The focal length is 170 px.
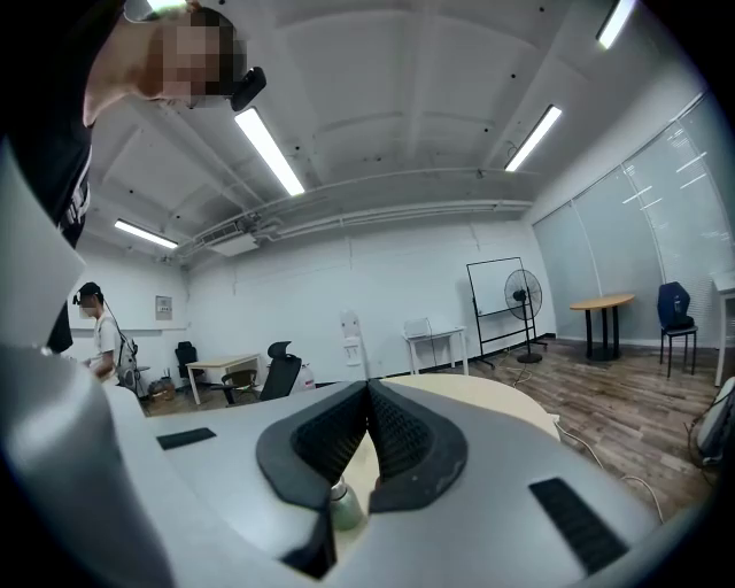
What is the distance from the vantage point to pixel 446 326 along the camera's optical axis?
8.989ft

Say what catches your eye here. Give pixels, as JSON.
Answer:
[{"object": "bottle", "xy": [341, 505]}]

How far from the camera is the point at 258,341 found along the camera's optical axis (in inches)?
112.43

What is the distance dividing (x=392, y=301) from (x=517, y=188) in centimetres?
363.1

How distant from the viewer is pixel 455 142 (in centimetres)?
217.3

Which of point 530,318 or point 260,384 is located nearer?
point 530,318

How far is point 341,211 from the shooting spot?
295.8 centimetres

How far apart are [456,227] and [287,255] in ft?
10.582

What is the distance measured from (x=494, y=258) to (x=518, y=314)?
1.127 meters

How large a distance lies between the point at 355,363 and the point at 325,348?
602mm

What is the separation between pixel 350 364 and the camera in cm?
252.4

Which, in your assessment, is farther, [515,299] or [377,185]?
[377,185]

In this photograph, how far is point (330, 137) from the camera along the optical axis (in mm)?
1913

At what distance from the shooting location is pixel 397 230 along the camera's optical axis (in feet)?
9.878

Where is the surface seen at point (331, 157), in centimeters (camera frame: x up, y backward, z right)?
(218.7, -228.4, -60.8)

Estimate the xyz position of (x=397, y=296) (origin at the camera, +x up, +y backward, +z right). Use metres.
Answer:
(-0.008, -2.843, 0.463)

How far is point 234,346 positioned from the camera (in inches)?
112.87
